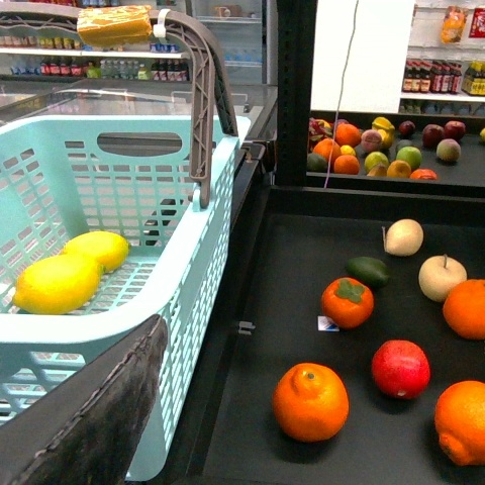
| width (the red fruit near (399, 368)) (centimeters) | 8 |
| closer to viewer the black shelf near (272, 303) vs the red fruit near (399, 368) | red fruit |
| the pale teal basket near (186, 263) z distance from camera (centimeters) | 22 |
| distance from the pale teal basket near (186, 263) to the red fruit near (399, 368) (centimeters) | 41 |
